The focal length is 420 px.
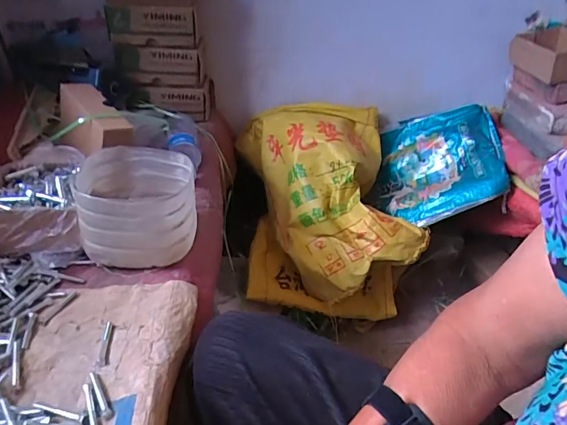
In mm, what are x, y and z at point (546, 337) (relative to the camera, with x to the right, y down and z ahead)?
(190, 90, 304)

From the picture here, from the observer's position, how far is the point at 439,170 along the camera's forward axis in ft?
3.37

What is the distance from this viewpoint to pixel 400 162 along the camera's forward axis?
110.4 cm

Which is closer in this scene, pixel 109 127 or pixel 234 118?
pixel 109 127

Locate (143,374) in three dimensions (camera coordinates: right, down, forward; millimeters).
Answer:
(-147, 171, 445)

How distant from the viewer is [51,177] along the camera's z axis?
2.083ft

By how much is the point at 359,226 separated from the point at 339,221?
0.05m

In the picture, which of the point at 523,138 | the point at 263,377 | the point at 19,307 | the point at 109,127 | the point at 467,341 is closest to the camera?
the point at 467,341

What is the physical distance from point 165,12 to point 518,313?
2.786ft

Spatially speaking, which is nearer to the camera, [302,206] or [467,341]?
[467,341]

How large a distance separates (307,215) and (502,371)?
0.64 metres

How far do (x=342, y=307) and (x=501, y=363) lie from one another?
26.17 inches

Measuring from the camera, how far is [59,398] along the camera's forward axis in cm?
42.9

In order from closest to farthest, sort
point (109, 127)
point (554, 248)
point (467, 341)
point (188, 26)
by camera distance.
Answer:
point (554, 248) < point (467, 341) < point (109, 127) < point (188, 26)

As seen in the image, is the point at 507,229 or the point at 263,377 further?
the point at 507,229

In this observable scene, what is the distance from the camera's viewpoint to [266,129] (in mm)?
1057

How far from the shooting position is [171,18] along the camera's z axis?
2.854ft

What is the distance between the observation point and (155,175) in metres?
0.65

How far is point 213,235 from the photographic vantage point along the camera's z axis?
689 mm

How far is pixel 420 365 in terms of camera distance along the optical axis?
1.184 ft

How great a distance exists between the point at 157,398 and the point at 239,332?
0.341 ft

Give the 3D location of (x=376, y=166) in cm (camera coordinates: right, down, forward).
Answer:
(24.2, -12.1, 109.8)

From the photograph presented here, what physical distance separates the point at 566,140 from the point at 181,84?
2.788ft
